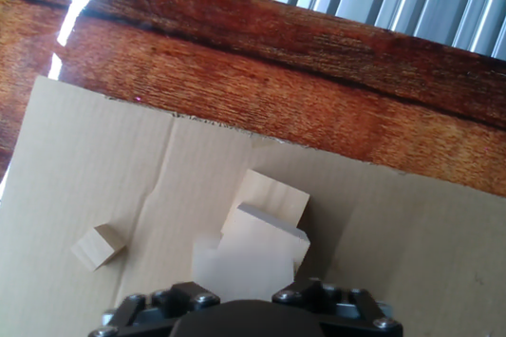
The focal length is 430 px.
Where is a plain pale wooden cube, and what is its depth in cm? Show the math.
Location: (100, 245)
Endpoints: (86, 233), (109, 259)
Span in the image = √((109 − 86)² + (259 − 233)²) = 35 px
Physical span ≈ 3.2 cm
Distance = focal length × physical span ÷ span in the image = 430 × 3.2 ÷ 35 = 39.3 cm
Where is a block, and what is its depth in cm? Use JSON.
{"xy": [274, 197], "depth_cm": 36.5}
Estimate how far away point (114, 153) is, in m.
0.434
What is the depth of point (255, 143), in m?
0.429
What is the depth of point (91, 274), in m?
0.434
